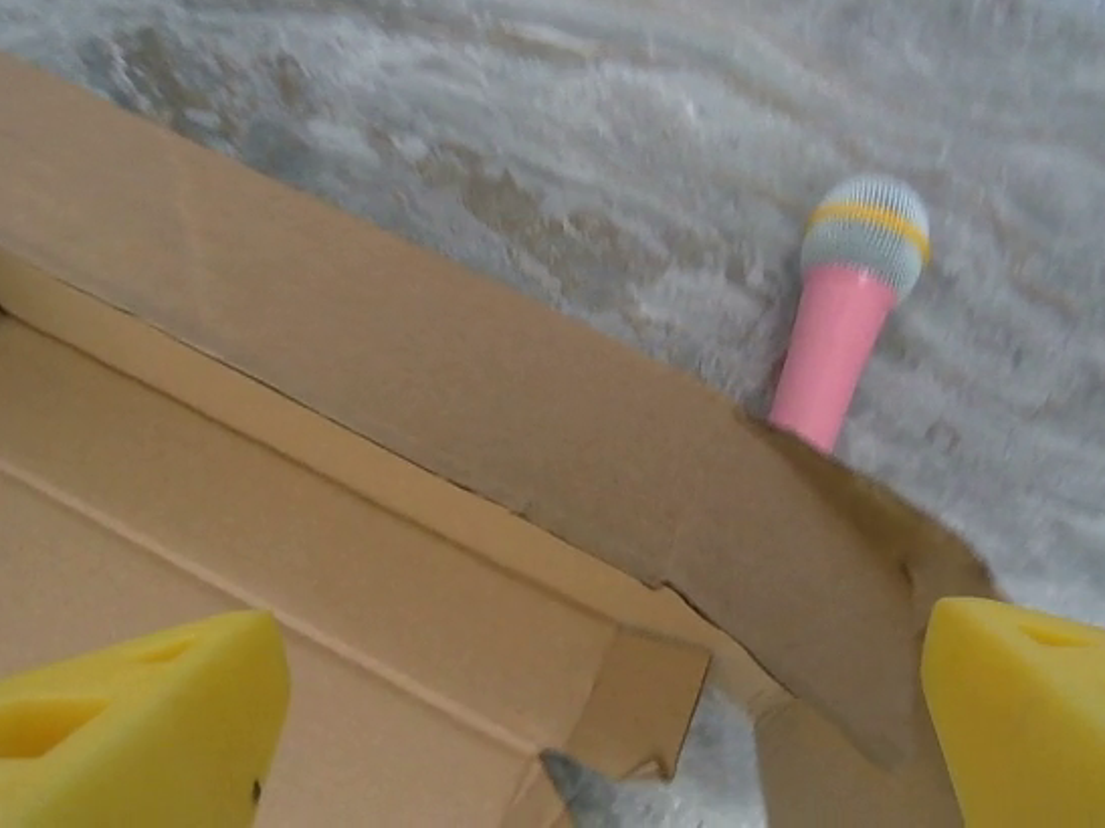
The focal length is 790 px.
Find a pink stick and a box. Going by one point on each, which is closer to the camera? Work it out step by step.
Pink stick: pixel (847, 303), depth ~ 31.0 cm
Box: pixel (574, 600), depth ~ 28.1 cm
Comparison: 28.1 < 31.0
Closer to the camera: box
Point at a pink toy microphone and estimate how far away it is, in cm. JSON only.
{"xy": [865, 251], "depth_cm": 31.1}
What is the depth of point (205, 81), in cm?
36.3
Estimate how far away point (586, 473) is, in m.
0.13
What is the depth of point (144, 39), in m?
0.37
